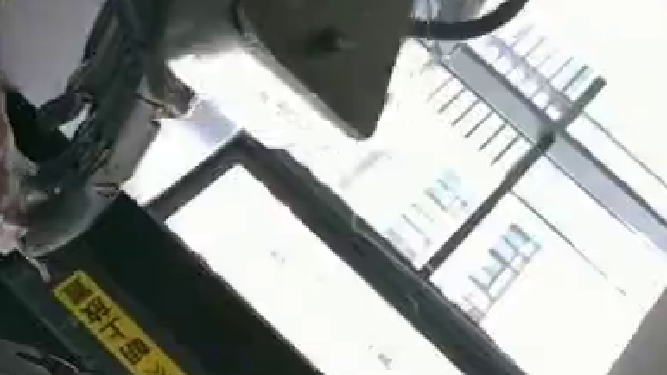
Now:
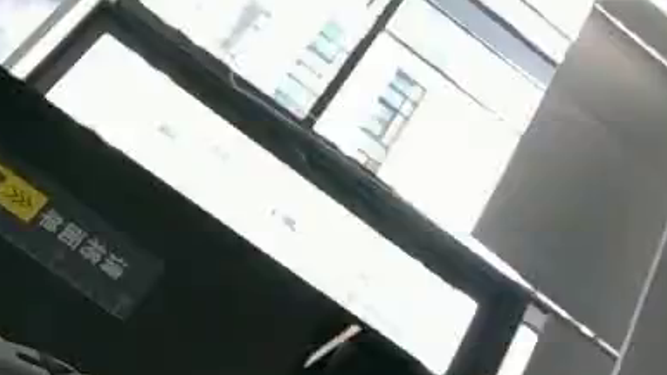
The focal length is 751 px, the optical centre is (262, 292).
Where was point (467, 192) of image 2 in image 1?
[584, 366]
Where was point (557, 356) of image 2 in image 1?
out of view
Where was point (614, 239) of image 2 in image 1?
out of view
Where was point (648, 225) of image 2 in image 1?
out of view
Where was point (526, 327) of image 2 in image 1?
out of view
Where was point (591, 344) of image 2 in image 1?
out of view
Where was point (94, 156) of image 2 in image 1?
[245, 337]
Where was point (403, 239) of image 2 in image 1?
out of view
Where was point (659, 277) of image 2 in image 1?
out of view
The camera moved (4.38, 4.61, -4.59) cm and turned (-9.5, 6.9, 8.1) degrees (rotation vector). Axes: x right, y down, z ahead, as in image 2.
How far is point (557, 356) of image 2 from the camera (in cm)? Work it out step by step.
In image 1: out of view, so can't triangulate
Estimated depth ≈ 278.3 cm
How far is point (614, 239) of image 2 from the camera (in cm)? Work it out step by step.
In image 1: out of view, so can't triangulate
Estimated depth ≈ 297.5 cm
